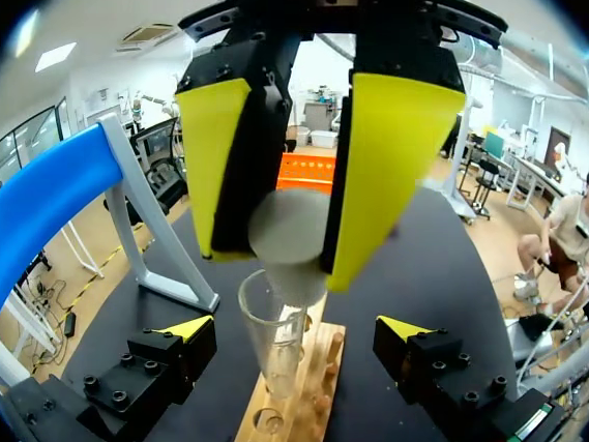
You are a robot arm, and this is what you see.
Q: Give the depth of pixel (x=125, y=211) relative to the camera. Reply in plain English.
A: Depth: 9.0 inches.
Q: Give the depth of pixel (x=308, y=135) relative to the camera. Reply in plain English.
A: Depth: 135.8 inches.
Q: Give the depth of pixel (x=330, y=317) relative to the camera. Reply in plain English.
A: Depth: 10.6 inches.
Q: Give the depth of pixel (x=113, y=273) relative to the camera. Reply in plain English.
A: Depth: 50.3 inches.
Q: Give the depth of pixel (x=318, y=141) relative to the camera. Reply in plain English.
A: Depth: 133.4 inches.
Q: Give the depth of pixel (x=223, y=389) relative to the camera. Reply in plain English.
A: Depth: 7.3 inches.
